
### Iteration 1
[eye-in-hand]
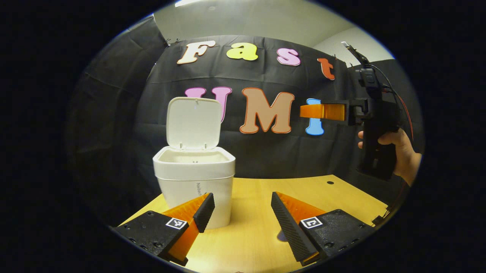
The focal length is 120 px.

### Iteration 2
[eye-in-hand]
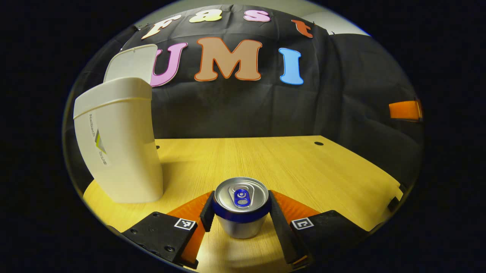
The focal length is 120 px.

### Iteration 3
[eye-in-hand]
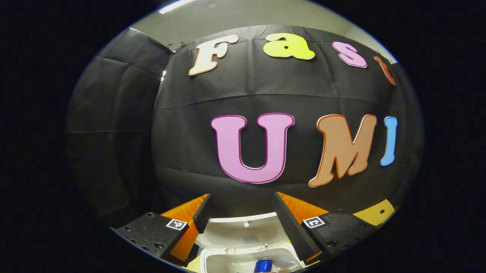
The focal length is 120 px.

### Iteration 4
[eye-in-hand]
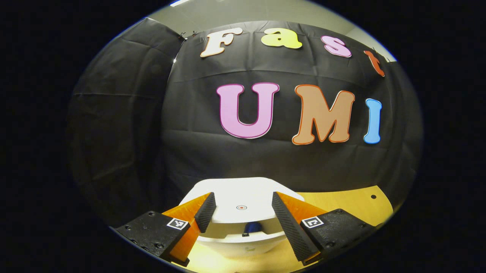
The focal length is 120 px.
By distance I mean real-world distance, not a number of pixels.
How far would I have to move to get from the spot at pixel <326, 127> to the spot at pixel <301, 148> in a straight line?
A string stretched from the spot at pixel <326, 127> to the spot at pixel <301, 148> would measure 16.8 cm.
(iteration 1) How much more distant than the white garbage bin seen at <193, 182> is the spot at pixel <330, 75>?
Depth-wise, the spot at pixel <330, 75> exceeds the white garbage bin seen at <193, 182> by 39.8 cm.
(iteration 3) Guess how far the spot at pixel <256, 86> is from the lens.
The camera is separated from the spot at pixel <256, 86> by 39.5 cm.
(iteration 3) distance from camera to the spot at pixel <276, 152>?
The spot at pixel <276, 152> appears at a camera distance of 38.7 cm.
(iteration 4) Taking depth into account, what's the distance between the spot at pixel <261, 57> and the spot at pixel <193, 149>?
The Euclidean distance from the spot at pixel <261, 57> to the spot at pixel <193, 149> measures 68.7 cm.
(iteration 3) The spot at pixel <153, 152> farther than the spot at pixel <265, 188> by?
Taking the spot at pixel <265, 188> as the reference, the spot at pixel <153, 152> is farther away by 13.4 cm.
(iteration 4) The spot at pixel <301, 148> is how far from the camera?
Along the camera's viewing axis, the spot at pixel <301, 148> is 50.4 cm out.
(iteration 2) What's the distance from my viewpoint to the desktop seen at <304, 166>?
The desktop seen at <304, 166> is at a depth of 35.6 cm.
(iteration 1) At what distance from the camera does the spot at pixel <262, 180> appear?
The camera sees the spot at pixel <262, 180> at a depth of 71.5 cm.
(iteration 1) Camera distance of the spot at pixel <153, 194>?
The z-distance from the camera to the spot at pixel <153, 194> is 74.2 cm.
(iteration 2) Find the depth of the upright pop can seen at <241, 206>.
The image puts the upright pop can seen at <241, 206> at a depth of 9.7 cm.
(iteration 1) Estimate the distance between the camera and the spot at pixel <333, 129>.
The spot at pixel <333, 129> has a depth from the camera of 68.4 cm.
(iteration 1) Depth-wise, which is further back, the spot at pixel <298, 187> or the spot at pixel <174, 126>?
Between the spot at pixel <298, 187> and the spot at pixel <174, 126>, the one lying at greater depth is the spot at pixel <298, 187>.
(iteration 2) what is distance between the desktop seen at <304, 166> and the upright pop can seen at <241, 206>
The actual distance between the desktop seen at <304, 166> and the upright pop can seen at <241, 206> is close to 33.2 cm.
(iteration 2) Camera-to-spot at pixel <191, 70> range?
The depth of the spot at pixel <191, 70> is 45.9 cm.
